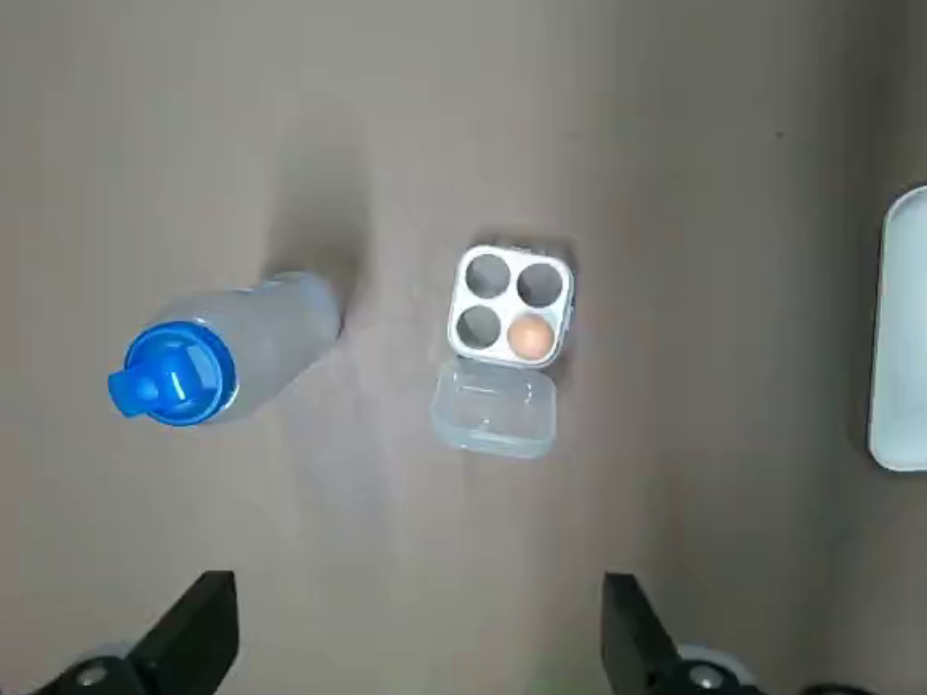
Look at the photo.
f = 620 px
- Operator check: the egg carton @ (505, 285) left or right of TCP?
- right
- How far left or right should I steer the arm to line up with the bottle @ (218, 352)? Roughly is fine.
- left: 5 inches
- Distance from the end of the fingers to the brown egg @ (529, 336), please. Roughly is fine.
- 16 inches
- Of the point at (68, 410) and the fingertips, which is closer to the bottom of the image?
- the fingertips
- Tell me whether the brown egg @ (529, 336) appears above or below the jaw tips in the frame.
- above
